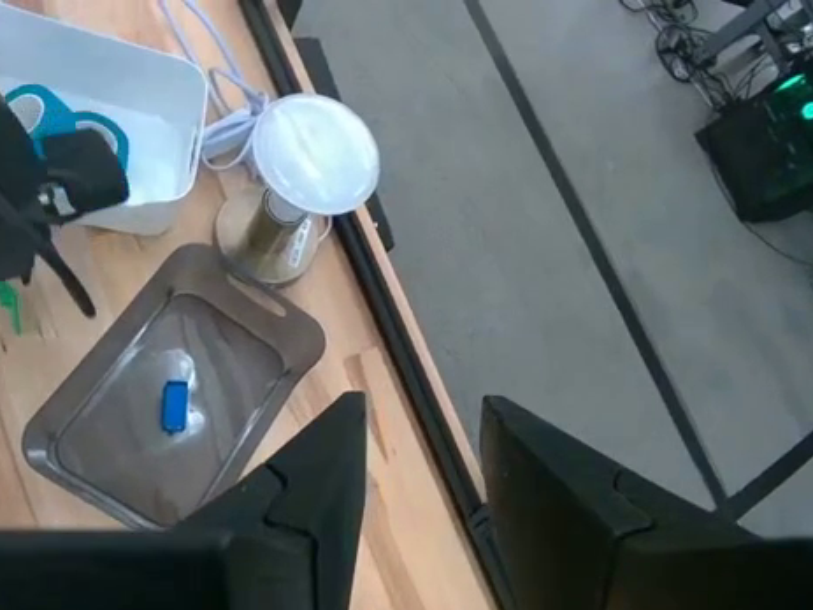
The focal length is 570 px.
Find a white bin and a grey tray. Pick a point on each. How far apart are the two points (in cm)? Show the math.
White bin: at (115, 78), depth: about 49.4 cm
Grey tray: at (220, 336), depth: about 50.2 cm
Offset across the image: about 24.3 cm
Depth offset = 50.2 - 49.4 = 0.8 cm
Distance = sqrt(offset across the image^2 + depth offset^2) = sqrt(24.3^2 + 0.8^2) = 24.3 cm
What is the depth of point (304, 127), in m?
0.405
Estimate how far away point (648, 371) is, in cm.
200.0
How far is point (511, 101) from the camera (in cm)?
216.8
